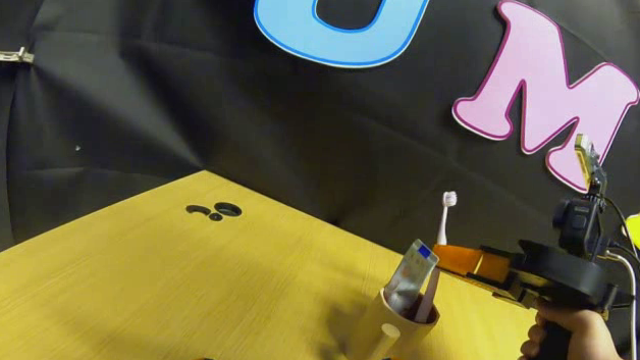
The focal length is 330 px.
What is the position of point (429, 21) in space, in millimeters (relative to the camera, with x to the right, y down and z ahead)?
(185, -309, 474)

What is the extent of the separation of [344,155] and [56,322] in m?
0.53

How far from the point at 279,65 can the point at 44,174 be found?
525 mm

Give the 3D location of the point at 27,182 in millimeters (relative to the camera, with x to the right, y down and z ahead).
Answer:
(-568, -23, 448)

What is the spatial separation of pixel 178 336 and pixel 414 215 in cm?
48.0

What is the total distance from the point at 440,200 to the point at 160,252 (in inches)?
19.10

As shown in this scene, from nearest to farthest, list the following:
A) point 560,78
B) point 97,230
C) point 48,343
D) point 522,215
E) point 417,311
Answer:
point 48,343 < point 417,311 < point 97,230 < point 560,78 < point 522,215

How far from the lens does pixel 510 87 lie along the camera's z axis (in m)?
0.47

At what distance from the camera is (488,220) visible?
1.865 ft

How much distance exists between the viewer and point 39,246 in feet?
0.94

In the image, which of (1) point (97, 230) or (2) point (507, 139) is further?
(2) point (507, 139)

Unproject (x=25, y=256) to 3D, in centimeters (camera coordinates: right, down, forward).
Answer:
(-34.7, 8.6, 25.8)

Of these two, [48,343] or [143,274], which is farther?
[143,274]

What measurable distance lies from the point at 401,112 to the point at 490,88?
168mm

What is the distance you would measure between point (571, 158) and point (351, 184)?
1.441 feet

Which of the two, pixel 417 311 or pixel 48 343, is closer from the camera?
pixel 48 343

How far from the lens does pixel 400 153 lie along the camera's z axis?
1.875 ft

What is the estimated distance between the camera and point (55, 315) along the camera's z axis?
21.3 cm

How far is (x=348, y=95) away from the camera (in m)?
0.56

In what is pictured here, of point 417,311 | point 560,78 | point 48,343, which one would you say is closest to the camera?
point 48,343

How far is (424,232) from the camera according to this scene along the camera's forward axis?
2.017ft

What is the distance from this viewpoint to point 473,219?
577 millimetres

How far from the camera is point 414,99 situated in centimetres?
52.9
